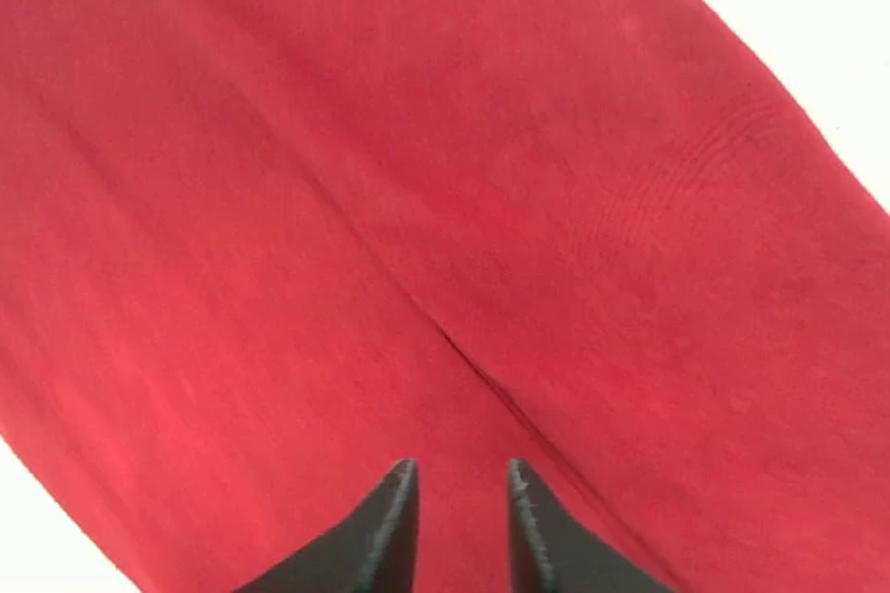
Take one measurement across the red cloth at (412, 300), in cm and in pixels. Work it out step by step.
Physical size ≈ 23.9 cm
Edge pixels: (120, 563), (722, 23)
Size in the image = √((722 − 120)² + (563 − 23)²) = 809 px
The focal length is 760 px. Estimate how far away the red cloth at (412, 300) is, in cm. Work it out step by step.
Depth = focal length × physical size ÷ size in the image = 760 × 23.9 ÷ 809 = 22.5 cm
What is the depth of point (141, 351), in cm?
23.2
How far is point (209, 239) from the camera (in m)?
0.224
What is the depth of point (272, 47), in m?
0.208
